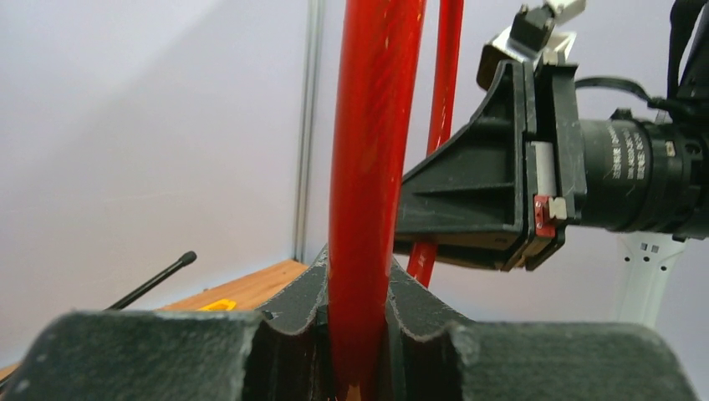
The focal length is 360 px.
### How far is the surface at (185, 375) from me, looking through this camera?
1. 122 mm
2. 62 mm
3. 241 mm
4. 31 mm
4

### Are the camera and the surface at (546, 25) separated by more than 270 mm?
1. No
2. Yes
1

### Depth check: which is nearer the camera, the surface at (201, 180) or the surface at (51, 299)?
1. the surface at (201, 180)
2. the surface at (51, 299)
2

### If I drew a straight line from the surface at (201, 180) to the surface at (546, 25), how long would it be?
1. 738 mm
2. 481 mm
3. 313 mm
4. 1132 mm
1

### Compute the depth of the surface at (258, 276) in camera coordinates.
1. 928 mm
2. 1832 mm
1

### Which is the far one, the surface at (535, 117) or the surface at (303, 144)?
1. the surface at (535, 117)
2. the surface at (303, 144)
2

